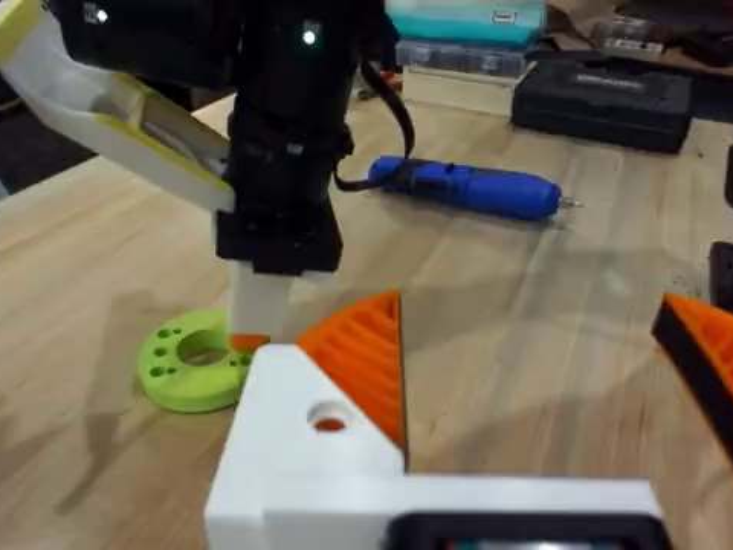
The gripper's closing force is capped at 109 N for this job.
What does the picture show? A wooden workbench with a green ring-shaped part, a blue pen-like power tool, a black case and storage boxes, seen past a white and orange gripper with a black and white robotic arm reaching in.
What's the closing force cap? The closing force is capped at 109 N.
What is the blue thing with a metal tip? It looks like a cordless electric screwdriver.
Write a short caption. A robot's gripper and another robotic arm work over a cluttered wooden table.
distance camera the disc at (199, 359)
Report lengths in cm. 40.8 centimeters.
